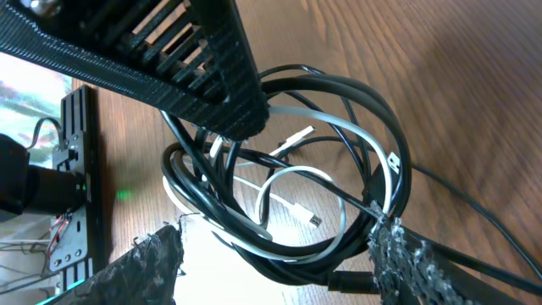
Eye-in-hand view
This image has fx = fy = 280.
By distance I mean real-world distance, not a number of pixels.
point column 302, row 48 to point column 188, row 227 dist: 272 mm
range delta point column 520, row 217 minus point column 423, row 264: 163 mm
camera depth of point column 527, row 284: 213 mm
distance camera to point column 271, row 274: 128 mm
3D distance between point column 271, row 274 and point column 520, row 217: 232 mm
depth of point column 251, row 188: 326 mm
point column 188, row 227 depth from viewpoint: 343 mm
